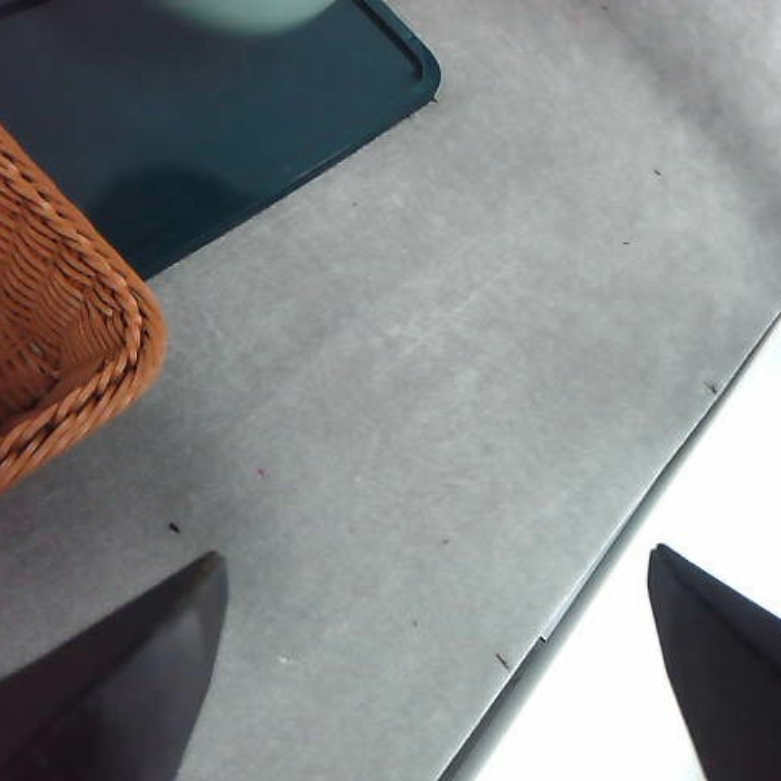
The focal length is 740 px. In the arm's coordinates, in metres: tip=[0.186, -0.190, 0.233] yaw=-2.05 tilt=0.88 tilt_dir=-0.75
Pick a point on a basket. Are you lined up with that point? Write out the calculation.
Basket: at (34, 332)
Where the gripper would land if lowered straight down: (280, 693)
Gap right in the picture ≈ -0.117 m
Gap up in the picture ≈ 0.132 m
Picture right, in the arm's axes = (cos(yaw), sin(yaw)) = (cos(-2.05), sin(-2.05)) = (-0.461, -0.887)
Picture up, in the arm's axes = (-sin(yaw), cos(yaw)) = (0.887, -0.461)
Move = gap right × picture right + gap up × picture up = -0.117 × (-0.461, -0.887) + 0.132 × (0.887, -0.461) = (0.171, 0.043) m
New position = tip + move = (0.186, -0.190) + (0.171, 0.043) = (0.357, -0.147) m
Distance to move = √(0.171² + 0.043²) = 0.176 m
Lined up (within 0.02 m)? 0.176 ≥ 0.02, so no
